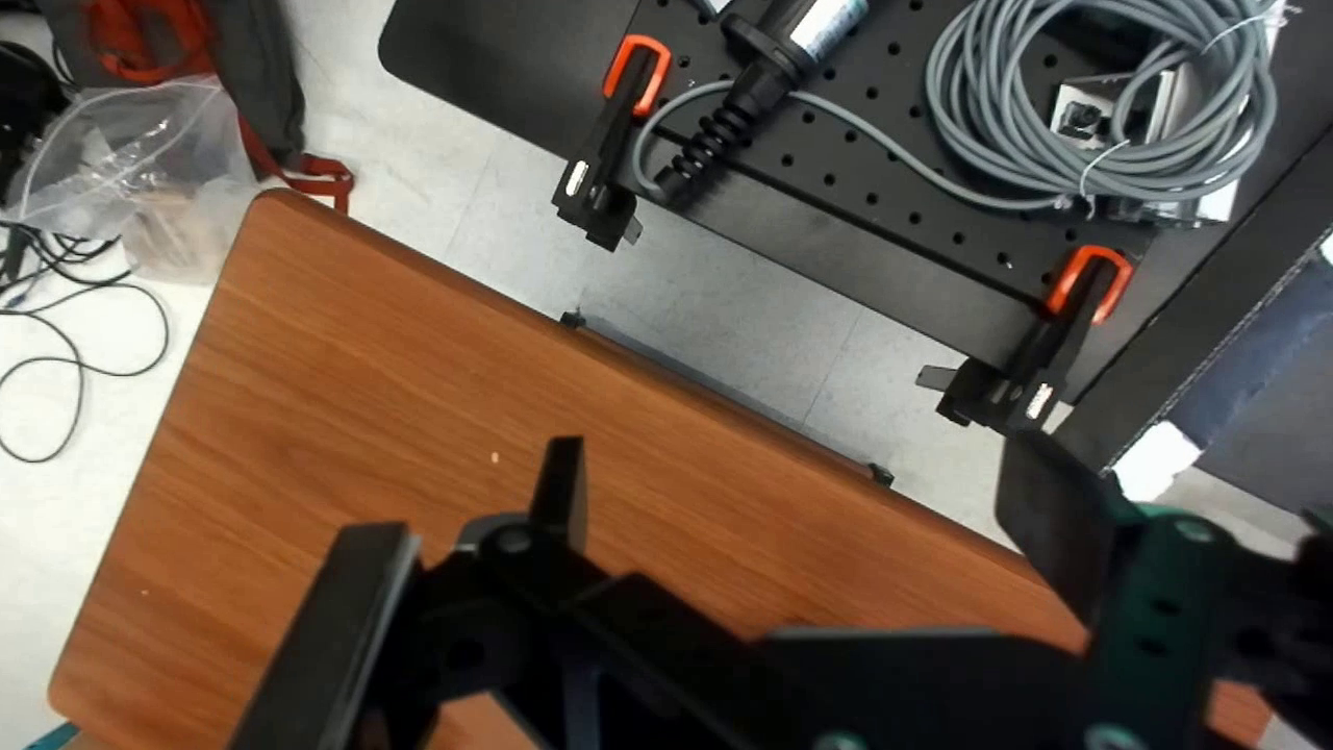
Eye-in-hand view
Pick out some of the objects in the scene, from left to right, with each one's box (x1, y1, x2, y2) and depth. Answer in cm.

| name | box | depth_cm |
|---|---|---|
| clear plastic bag | [4, 76, 258, 283] | 94.2 |
| gray backpack | [36, 0, 354, 213] | 110.8 |
| black orange clamp | [552, 34, 672, 251] | 43.1 |
| black perforated metal plate | [630, 0, 1154, 300] | 43.1 |
| coiled gray cable | [631, 0, 1277, 210] | 41.0 |
| black cable connector | [655, 0, 869, 202] | 40.6 |
| black orange clamp | [916, 245, 1133, 435] | 41.1 |

